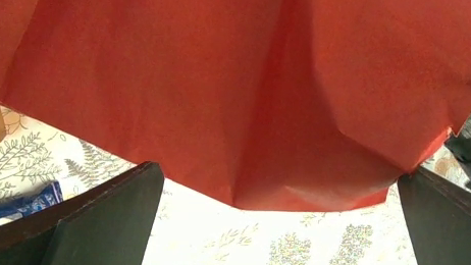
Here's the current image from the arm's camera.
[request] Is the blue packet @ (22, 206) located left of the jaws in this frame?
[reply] yes
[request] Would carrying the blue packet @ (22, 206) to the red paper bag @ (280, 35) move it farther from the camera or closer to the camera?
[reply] closer
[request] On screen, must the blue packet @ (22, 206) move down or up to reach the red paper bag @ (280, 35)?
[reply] up
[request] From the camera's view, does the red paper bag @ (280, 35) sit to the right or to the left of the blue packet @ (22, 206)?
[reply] right
